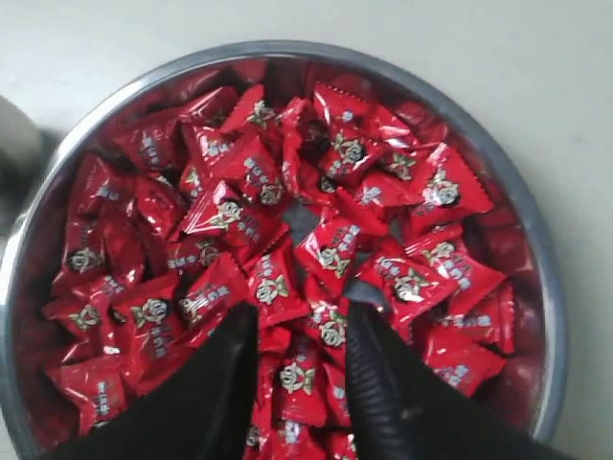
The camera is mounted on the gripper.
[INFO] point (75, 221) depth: 22.3 cm
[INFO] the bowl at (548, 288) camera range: 18.1 cm
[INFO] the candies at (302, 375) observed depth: 20.2 cm
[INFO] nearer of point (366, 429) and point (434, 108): Point (366, 429)
